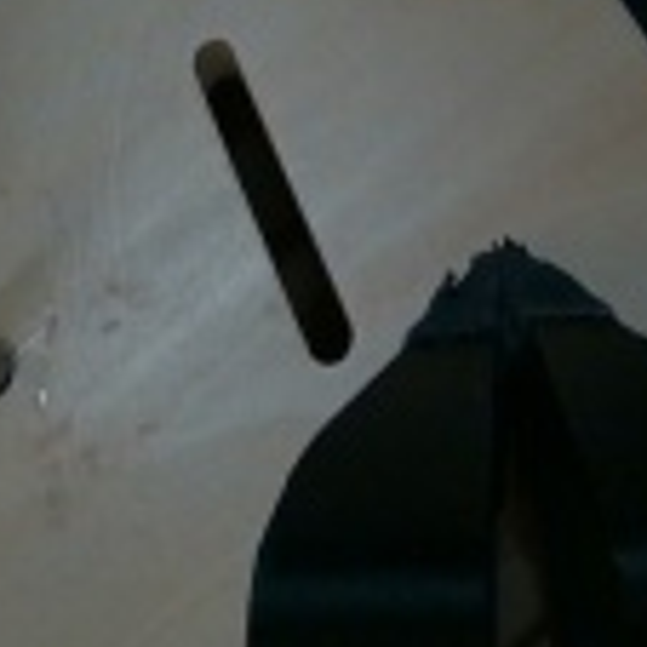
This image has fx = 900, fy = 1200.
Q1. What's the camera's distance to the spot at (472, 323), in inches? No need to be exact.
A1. Maybe 4in.

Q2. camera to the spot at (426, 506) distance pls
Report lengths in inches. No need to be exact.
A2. Looks like 3in.

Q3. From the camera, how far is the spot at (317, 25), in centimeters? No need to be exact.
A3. I'd estimate 18cm.

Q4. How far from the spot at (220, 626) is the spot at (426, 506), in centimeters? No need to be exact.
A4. About 7cm, straight-line.

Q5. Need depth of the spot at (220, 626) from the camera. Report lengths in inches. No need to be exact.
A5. That's 6in.

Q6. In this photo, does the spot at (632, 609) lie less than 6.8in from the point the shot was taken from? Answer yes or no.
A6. yes

